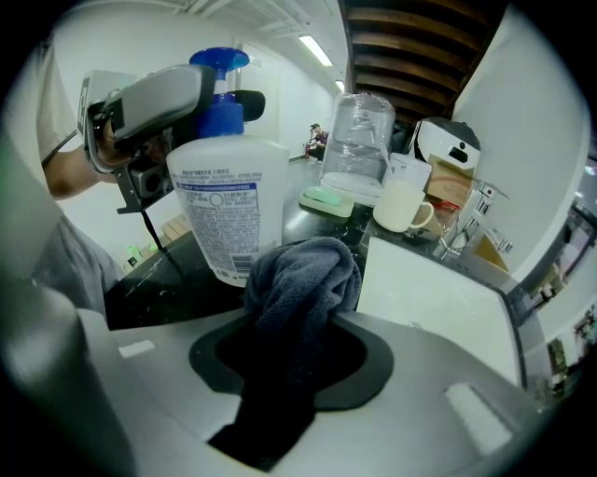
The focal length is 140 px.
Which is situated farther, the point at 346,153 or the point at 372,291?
the point at 346,153

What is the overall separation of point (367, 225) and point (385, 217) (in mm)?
43

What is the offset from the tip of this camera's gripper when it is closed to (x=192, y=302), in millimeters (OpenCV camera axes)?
(-114, 25, 28)

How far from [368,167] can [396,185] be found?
1024 millimetres

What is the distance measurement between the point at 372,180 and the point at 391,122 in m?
0.528

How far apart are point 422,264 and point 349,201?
0.211 meters

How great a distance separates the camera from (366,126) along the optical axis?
874 millimetres

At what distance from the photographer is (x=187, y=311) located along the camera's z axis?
0.125 m

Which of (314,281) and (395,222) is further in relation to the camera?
(395,222)

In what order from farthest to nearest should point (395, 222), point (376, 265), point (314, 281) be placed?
point (395, 222)
point (376, 265)
point (314, 281)

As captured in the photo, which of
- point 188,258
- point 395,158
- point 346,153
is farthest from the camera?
point 346,153

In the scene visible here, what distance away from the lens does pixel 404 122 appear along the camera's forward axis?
4.408 ft

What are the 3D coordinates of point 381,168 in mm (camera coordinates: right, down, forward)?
(703, -562, 1010)

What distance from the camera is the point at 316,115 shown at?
10.053ft

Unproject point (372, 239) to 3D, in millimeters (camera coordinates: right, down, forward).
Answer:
(143, 8, 248)

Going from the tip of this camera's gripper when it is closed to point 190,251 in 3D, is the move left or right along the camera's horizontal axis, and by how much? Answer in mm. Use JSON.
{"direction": "left", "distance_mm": 157}

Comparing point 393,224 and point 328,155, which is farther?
point 328,155

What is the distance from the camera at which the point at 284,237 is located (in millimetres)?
236

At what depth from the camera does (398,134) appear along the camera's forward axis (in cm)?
125.4

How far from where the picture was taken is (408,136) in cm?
106.3

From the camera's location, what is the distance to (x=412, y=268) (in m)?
0.209

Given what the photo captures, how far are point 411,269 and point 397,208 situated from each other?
0.119m

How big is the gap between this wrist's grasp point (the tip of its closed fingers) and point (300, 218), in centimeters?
19.5

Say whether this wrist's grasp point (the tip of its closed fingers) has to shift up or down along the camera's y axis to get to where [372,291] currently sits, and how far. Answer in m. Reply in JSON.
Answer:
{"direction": "down", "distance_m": 0.022}

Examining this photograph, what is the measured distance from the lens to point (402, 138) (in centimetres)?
122.8

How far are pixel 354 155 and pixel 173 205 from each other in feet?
6.759

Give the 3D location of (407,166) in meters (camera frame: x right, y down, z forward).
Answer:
(0.637, -0.400, 0.644)
